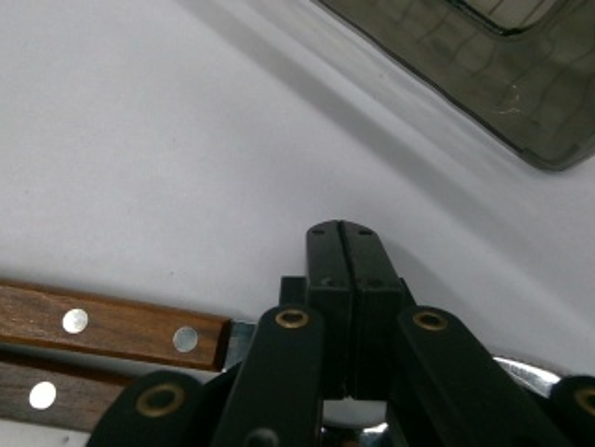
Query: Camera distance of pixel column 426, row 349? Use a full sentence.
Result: In this image, the depth of pixel column 426, row 349 is roughly 62 millimeters.
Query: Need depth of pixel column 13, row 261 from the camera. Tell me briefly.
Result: Pixel column 13, row 261 is at a depth of 110 millimeters.
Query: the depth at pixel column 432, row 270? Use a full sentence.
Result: Pixel column 432, row 270 has a depth from the camera of 110 millimeters.
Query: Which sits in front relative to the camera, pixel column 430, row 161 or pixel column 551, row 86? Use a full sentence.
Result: Of pixel column 430, row 161 and pixel column 551, row 86, the camera is closer to pixel column 551, row 86.
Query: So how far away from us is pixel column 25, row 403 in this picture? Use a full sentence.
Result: Relative to the camera, pixel column 25, row 403 sits at a depth of 96 millimeters.
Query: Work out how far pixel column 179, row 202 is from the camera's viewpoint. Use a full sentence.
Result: Pixel column 179, row 202 has a depth from the camera of 115 millimeters.
